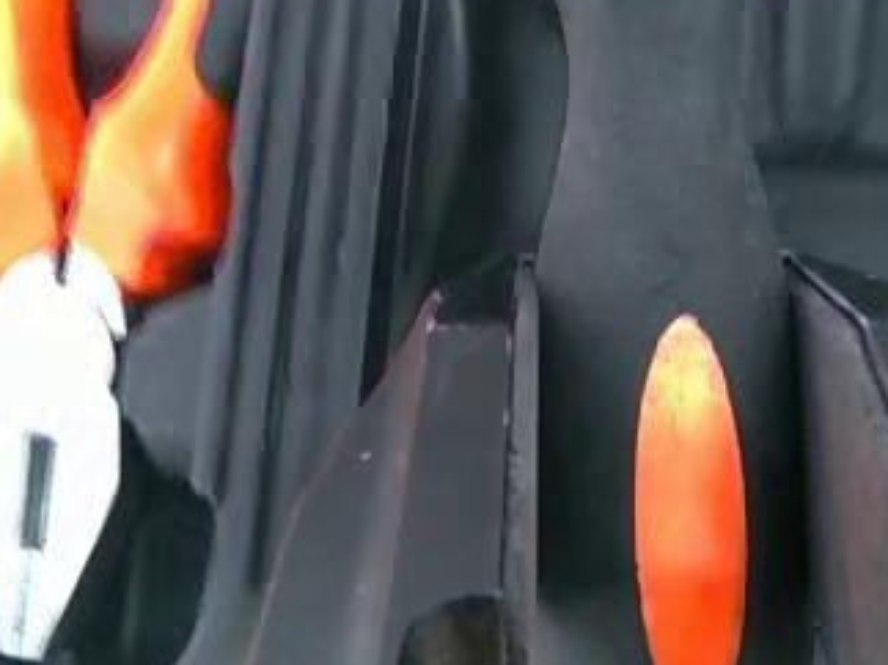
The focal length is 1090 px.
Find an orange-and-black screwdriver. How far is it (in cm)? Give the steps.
Pixel: (666, 509)
Edge pixels: (548, 217), (768, 219)
Size in pixels = sqrt((768 - 548)^2 + (219 - 217)^2) = 220 px
Real size: about 1.7 cm
Distance from the camera = focal length * real size / size in pixels = 1090 * 1.7 / 220 = 8.4 cm
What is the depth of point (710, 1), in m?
0.085
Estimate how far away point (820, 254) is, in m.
0.129
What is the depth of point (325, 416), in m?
0.125
